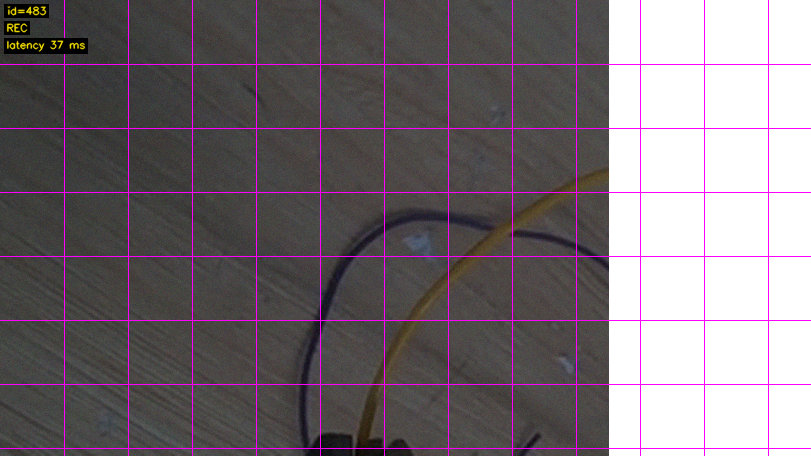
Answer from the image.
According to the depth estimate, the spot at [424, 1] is 0.242 metres from the camera.
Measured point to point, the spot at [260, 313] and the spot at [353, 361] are 0.030 metres apart.
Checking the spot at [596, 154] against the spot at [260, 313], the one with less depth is the spot at [260, 313].
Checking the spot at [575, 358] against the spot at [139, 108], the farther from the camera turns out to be the spot at [575, 358].
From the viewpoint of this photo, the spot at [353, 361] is 0.232 metres away.
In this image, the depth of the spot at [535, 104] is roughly 0.262 metres.
